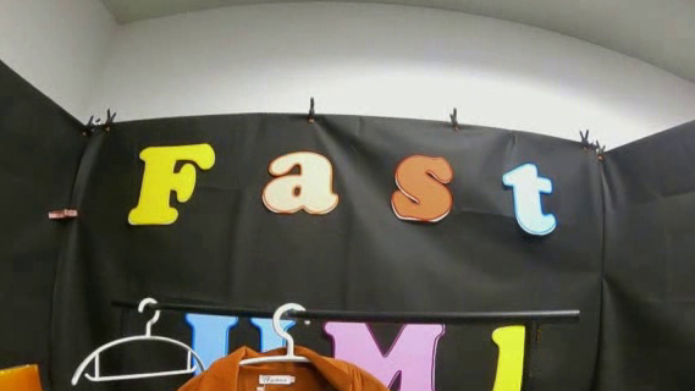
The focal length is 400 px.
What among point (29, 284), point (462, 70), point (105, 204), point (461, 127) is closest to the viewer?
point (29, 284)

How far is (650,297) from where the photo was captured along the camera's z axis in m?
0.906

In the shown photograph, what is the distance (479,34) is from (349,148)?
1.303 meters

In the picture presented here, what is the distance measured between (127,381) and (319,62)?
1.657 m

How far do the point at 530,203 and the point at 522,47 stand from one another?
1.284 metres

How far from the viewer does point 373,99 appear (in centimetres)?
167.1

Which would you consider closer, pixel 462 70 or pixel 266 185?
pixel 266 185

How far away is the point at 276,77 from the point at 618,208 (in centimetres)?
151.9

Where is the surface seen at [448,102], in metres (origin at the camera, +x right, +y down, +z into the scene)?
(0.451, -0.492, 1.686)

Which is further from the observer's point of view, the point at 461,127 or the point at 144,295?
the point at 461,127

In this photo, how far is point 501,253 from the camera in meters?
1.130

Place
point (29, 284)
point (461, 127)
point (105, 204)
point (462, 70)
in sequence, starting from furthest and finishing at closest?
point (462, 70) → point (461, 127) → point (105, 204) → point (29, 284)

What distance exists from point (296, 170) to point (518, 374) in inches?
38.45

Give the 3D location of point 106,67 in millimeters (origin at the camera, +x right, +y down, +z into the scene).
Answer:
(-1257, -864, 1733)

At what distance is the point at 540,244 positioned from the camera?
44.91 inches

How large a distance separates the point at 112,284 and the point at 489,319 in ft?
3.481

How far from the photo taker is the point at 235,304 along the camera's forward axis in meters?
1.017

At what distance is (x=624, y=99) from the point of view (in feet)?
5.999

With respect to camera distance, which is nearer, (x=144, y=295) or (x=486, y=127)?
(x=144, y=295)

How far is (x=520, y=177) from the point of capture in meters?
1.231

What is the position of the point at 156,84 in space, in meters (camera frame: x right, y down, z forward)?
(-0.899, -0.656, 1.686)

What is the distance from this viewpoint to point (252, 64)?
1749mm

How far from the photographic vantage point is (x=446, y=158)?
1261 mm
